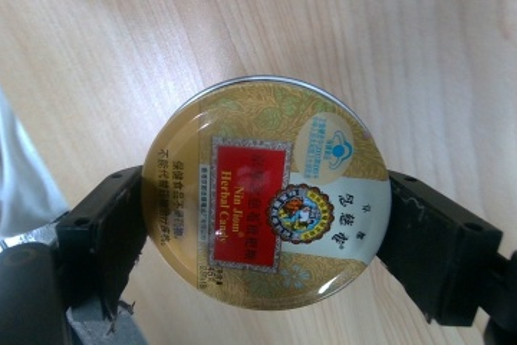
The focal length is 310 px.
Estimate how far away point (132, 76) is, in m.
0.171
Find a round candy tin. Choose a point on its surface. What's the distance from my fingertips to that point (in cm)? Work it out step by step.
Where the fingertips would meet: pixel (251, 190), depth ≈ 11.2 cm
Round candy tin: pixel (266, 183), depth ≈ 8.1 cm
Forward = object depth - fingertip depth = 8.1 - 11.2 = -3.1 cm
Right of the fingertips ≈ 0.2 cm
Down from the fingertips ≈ -0.4 cm
Straight-line distance = sqrt(forward^2 + right^2 + down^2) = sqrt((-3.1)^2 + 0.2^2 + (-0.4)^2) = 3.1 cm
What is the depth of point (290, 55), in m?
0.158
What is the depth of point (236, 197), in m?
0.083
